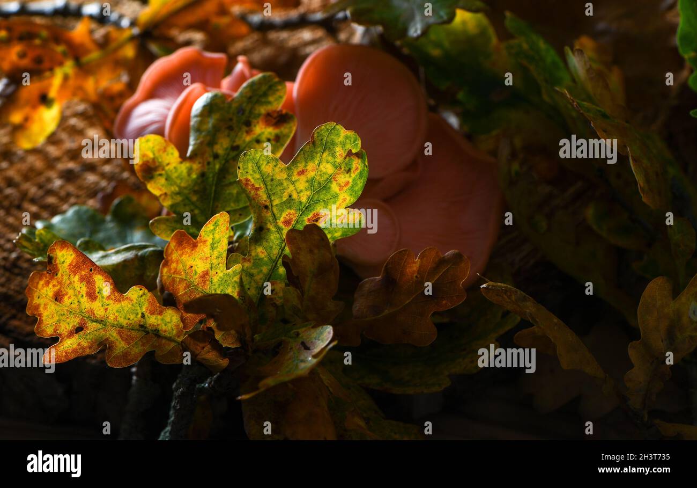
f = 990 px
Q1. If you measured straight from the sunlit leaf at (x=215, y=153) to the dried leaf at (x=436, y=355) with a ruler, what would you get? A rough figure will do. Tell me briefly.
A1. Around 0.12 metres.

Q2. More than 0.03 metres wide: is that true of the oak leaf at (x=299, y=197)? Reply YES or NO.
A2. YES

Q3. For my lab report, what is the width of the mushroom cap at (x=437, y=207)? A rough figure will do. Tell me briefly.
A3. Looks like 0.08 metres.

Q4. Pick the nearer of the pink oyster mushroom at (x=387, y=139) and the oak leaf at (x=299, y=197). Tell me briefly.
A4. It's the oak leaf.

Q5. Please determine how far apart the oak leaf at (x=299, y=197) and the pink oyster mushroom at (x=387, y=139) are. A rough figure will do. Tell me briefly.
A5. Approximately 0.08 metres.

